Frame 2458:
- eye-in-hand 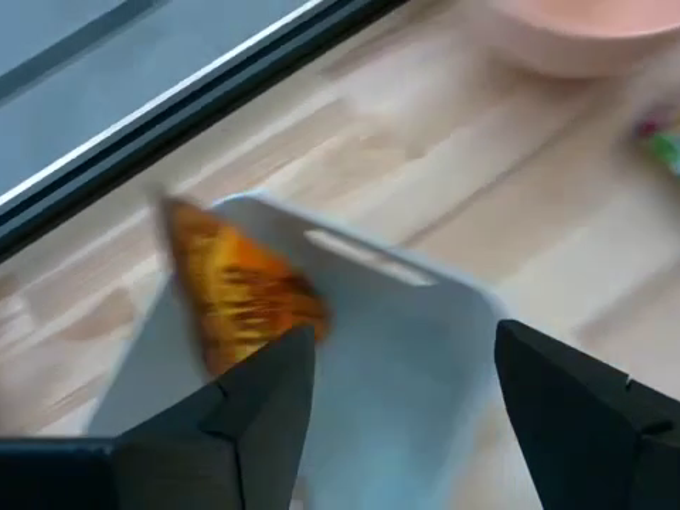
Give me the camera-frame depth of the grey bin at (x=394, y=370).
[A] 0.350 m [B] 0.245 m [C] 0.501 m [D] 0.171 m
B
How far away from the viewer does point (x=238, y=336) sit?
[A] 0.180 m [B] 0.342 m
A
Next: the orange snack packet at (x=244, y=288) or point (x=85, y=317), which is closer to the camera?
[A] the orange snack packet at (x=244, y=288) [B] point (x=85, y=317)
A
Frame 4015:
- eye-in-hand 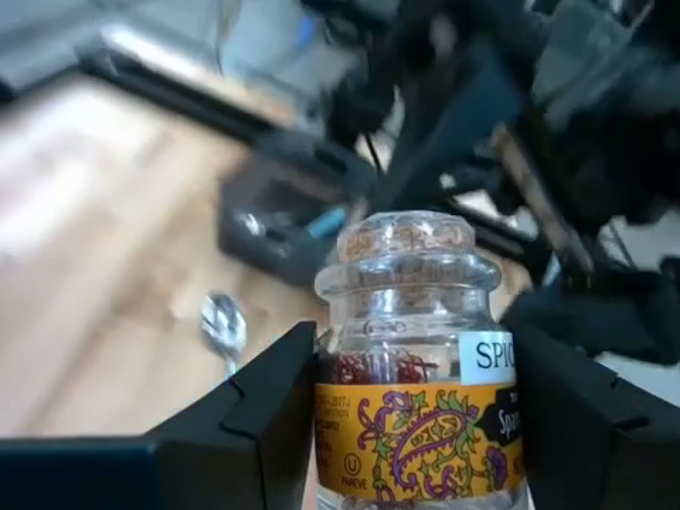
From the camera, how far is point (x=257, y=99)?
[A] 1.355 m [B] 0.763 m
B
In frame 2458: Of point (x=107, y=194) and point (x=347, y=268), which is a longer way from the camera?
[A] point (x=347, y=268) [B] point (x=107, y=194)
B
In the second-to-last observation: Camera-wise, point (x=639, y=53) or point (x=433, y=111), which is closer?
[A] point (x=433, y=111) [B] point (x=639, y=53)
B
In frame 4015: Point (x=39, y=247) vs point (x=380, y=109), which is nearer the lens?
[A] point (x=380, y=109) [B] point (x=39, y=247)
B
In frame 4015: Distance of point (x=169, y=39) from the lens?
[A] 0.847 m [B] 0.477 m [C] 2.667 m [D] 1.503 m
C
